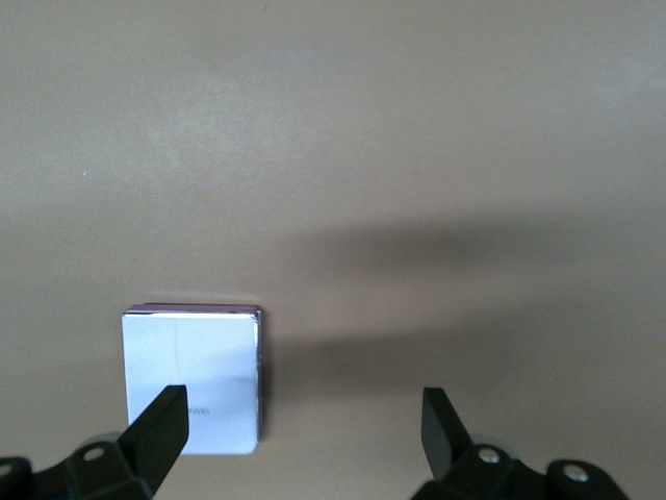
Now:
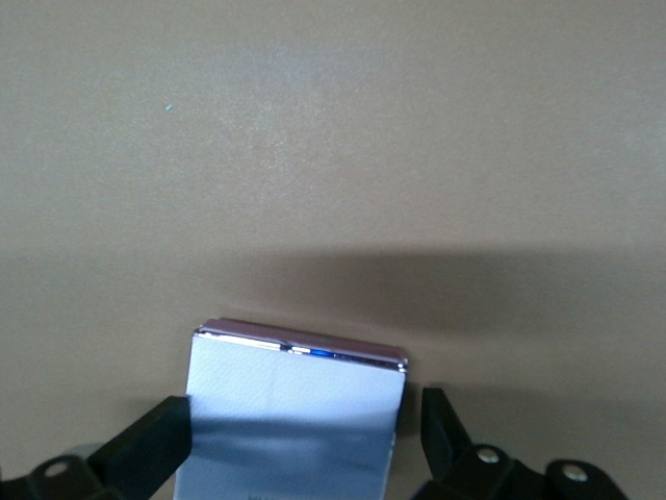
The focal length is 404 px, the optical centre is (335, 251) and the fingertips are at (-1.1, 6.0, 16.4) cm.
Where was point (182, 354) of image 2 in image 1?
[117, 331]
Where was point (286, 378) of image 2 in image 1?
[184, 333]
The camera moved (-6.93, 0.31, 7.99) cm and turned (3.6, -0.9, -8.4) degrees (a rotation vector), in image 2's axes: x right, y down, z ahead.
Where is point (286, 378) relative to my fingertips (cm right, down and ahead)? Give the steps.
Match in image 1: (184, 333)
Lens distortion: small
Corrected for the turn = (184, 333) rotated by (-3.6, 0.9, 8.4) degrees = (177, 336)
Parallax in x = 177 - 286 = -109 px
Pixels from centre = 177 - 335 = -158 px
Depth = (focal length × move right - pixels from centre × move ahead) / parallax = (404 × (-6.93) - (-158) × 7.99) / (-109) = (-2799.72 - (-1262.42)) / (-109) = -1537.3 / (-109) = 14.1 cm
Right of the camera = (x - centre x) × depth / focal length = (286 - 335) × 14.1 / 404 = -1.7 cm
Down from the camera = (y - centre y) × depth / focal length = (378 - 251) × 14.1 / 404 = 4.4 cm
Offset = (right, down, depth) - fingertips = (-1.7, 4.4, 14.1) - (-1.1, 6.0, 16.4) = (-0.6, -1.6, -2.3) cm
Would closing now pinch that exact spot? maybe
